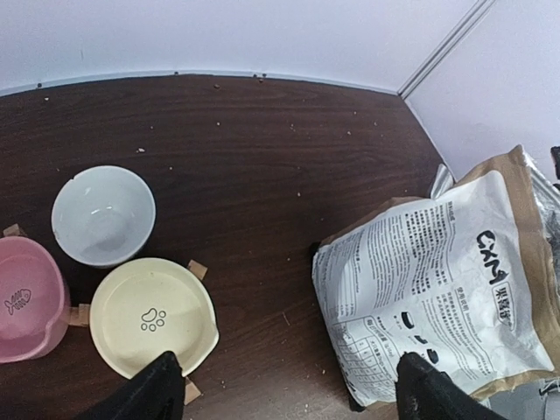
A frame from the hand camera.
proximity winner point (509,407) vs point (77,113): point (77,113)
point (380,405) observed depth: 0.335 meters
proximity winner point (218,242) vs point (495,152): point (218,242)
